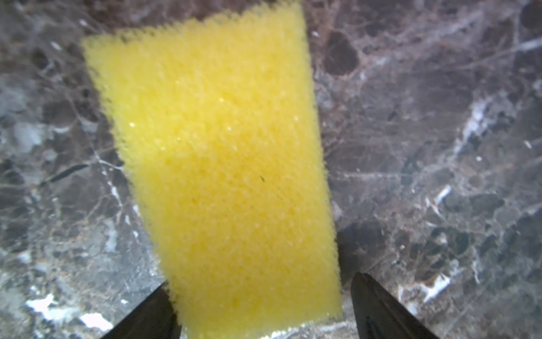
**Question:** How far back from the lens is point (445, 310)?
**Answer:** 11.9 cm

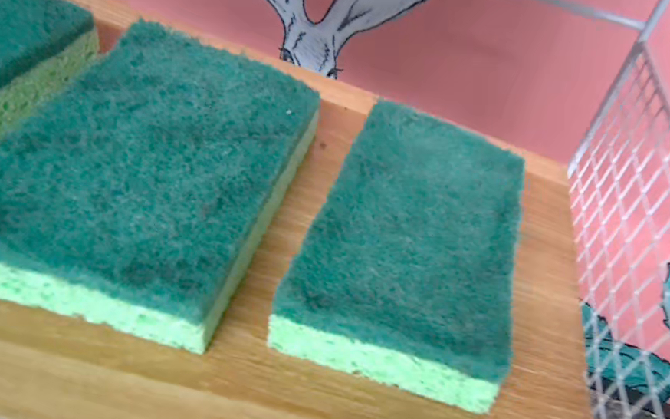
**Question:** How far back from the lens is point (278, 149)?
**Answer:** 19.6 cm

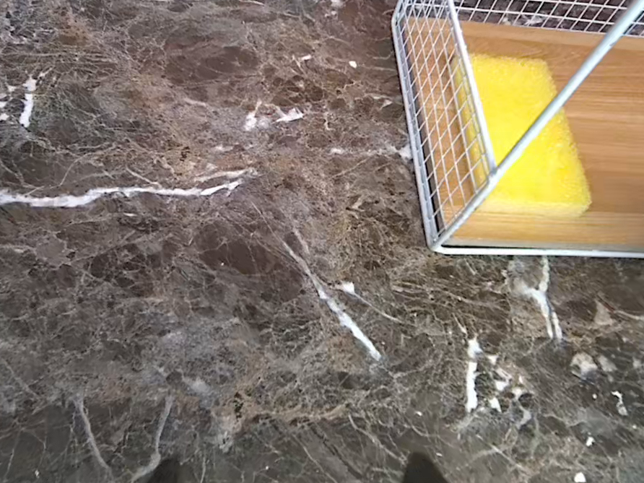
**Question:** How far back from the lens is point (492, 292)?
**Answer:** 31.4 cm

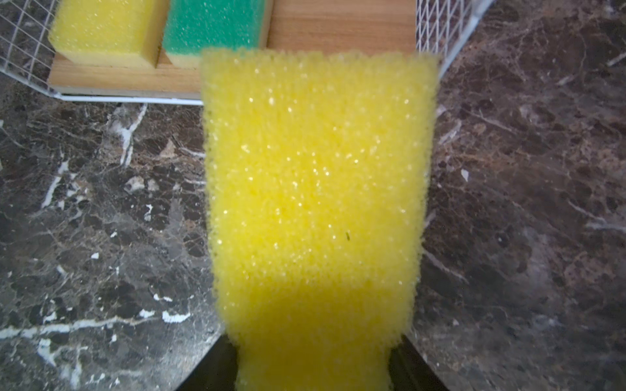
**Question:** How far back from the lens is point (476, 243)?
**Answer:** 15.4 cm

